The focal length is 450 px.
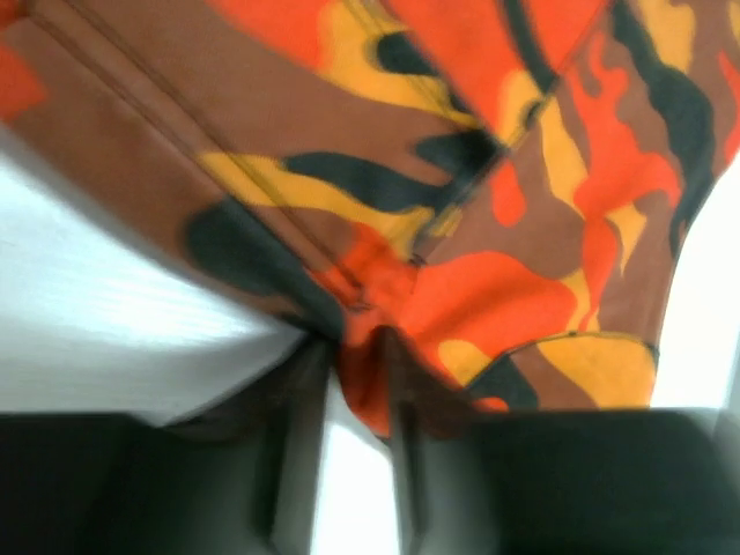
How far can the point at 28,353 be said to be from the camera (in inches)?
4.23

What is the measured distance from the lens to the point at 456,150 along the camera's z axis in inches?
5.38

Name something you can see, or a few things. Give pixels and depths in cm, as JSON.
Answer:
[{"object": "cloth", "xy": [361, 364], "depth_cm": 13.2}]

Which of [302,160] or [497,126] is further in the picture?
[497,126]

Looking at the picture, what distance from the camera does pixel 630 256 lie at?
198 millimetres

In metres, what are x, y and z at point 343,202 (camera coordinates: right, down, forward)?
(-0.008, -0.022, 0.121)

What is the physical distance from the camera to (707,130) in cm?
21.8

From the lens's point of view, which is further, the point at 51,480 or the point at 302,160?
the point at 302,160

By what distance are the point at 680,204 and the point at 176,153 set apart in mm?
226

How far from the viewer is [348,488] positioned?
0.168m

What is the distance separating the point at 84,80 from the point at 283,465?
0.280 ft

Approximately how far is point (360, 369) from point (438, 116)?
7.7 centimetres

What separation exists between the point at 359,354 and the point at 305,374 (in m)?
0.028

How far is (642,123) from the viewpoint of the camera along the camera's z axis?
0.619 feet

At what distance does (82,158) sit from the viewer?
3.86 inches

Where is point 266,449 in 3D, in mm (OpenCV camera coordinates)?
(-16, 25, 69)

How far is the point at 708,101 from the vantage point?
0.705 feet
